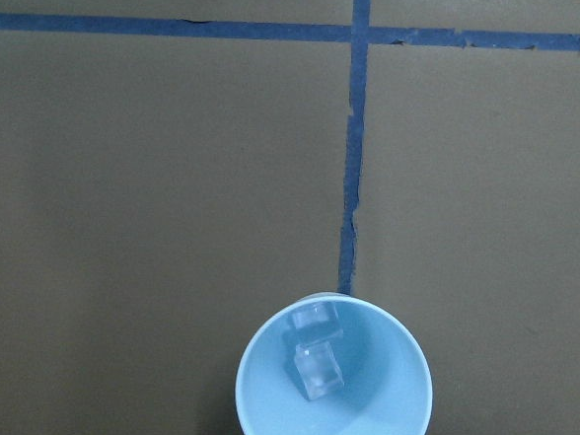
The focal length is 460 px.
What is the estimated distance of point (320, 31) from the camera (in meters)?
0.26

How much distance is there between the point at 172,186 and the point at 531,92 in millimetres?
211

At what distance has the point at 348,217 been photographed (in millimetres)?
260

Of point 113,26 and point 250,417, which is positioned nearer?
point 250,417

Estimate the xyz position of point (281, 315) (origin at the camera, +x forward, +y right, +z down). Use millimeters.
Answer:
(180, -3, 39)

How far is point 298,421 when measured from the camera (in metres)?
0.22

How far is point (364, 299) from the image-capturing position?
258 millimetres

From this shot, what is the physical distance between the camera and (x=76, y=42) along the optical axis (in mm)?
269

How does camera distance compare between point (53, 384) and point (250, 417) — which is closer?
point (250, 417)

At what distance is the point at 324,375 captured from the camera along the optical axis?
0.25 m

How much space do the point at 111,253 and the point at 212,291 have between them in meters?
0.06

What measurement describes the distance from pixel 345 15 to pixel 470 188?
0.399 feet

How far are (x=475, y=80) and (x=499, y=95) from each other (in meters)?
0.02

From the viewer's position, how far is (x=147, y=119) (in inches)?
10.48

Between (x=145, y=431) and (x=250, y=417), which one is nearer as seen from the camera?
(x=250, y=417)

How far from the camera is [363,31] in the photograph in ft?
0.85

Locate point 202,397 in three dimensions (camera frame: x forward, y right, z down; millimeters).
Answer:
(262, -50, 103)

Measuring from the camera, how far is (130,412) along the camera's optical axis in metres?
0.26

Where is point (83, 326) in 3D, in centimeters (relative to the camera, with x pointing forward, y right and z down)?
(26.6, -12.0, 6.3)

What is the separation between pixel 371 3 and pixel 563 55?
11.2 centimetres

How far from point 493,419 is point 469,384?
0.02 metres
